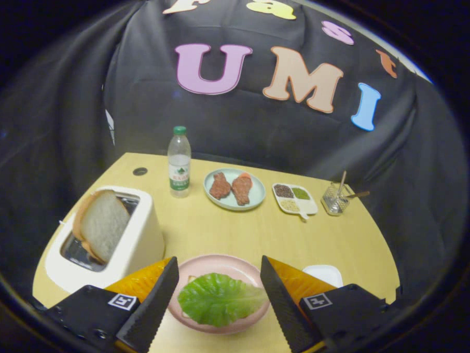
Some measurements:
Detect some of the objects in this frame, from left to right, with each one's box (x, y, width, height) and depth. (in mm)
bread slice: [73, 190, 57, 73], 165 mm
plastic water bottle: [168, 126, 23, 72], 405 mm
pink plate: [168, 254, 102, 80], 322 mm
green lettuce leaf: [178, 273, 89, 54], 246 mm
light green plate: [203, 168, 63, 43], 558 mm
brown meat piece: [209, 172, 22, 27], 549 mm
brown meat piece: [231, 177, 21, 29], 568 mm
white divided sauce dish: [272, 183, 46, 37], 533 mm
white dish: [302, 265, 41, 23], 323 mm

